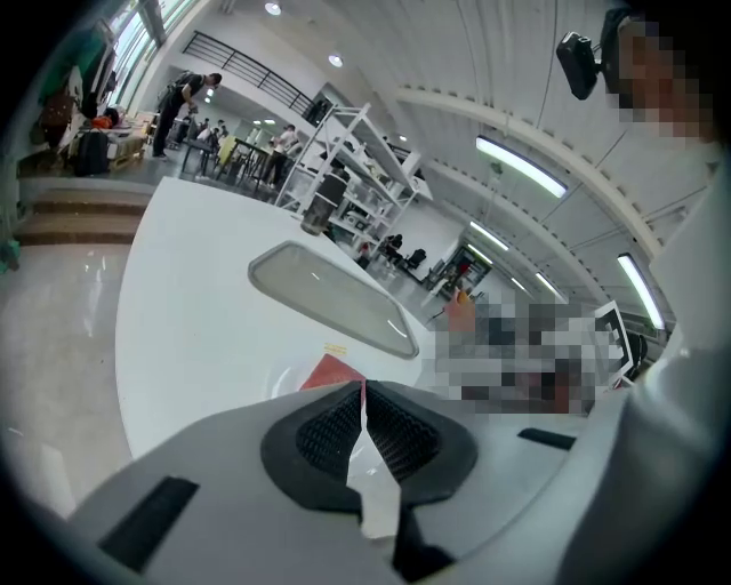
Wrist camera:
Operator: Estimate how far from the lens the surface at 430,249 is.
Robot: 5.214 meters
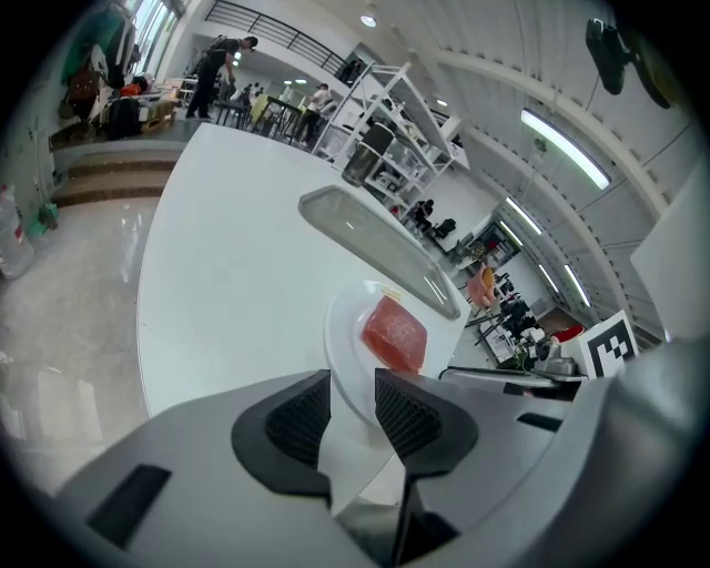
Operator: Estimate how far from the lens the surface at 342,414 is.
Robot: 0.092 meters
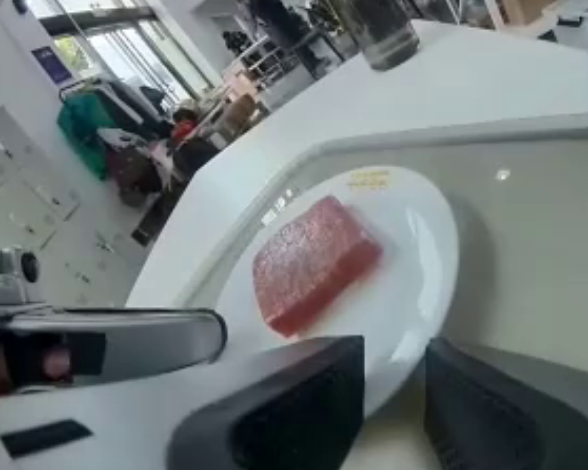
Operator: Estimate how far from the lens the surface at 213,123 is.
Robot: 2.959 meters
